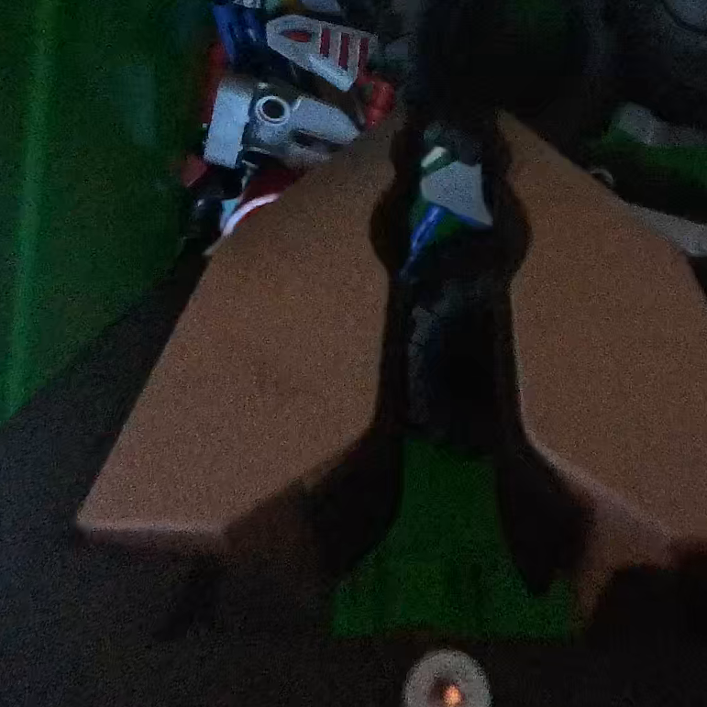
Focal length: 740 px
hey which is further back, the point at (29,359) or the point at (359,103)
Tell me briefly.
The point at (359,103) sits farther back.
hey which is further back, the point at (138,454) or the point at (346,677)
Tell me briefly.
The point at (138,454) sits farther back.
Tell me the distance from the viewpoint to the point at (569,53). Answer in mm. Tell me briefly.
Maybe 139 millimetres.
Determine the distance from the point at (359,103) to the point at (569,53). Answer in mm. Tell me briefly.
They're about 51 millimetres apart.
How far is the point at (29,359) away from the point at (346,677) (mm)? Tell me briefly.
Around 91 millimetres, point to point.
